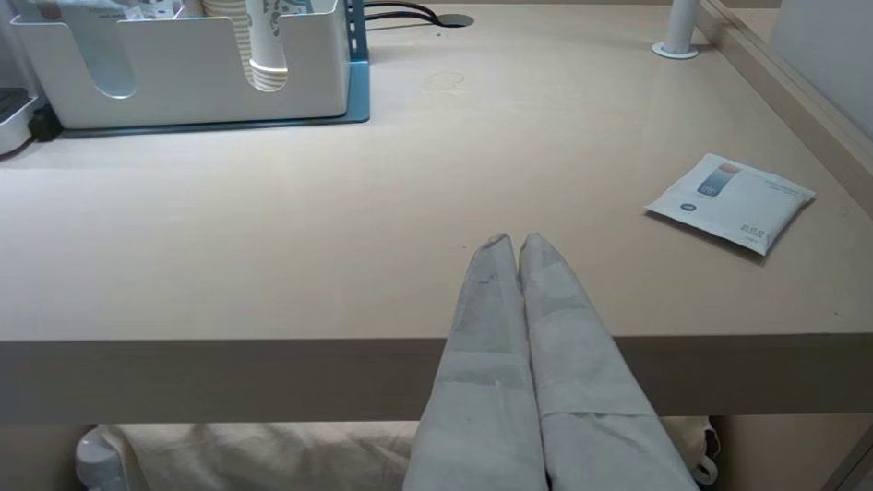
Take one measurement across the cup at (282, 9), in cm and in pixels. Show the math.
Actual size ≈ 5.5 cm
Edge pixels: (249, 13), (312, 6)
Apparent size = sqrt((312 - 249)^2 + (13 - 6)^2) = 63 px
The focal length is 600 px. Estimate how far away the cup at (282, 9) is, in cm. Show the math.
Distance from the camera = focal length * actual size / apparent size = 600 * 5.5 / 63 = 52.4 cm
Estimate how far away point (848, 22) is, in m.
0.566
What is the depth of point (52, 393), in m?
0.414
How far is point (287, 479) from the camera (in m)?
0.708
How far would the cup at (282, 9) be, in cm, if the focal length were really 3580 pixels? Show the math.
Distance from the camera = focal length * actual size / apparent size = 3580 * 5.5 / 63 = 312.5 cm
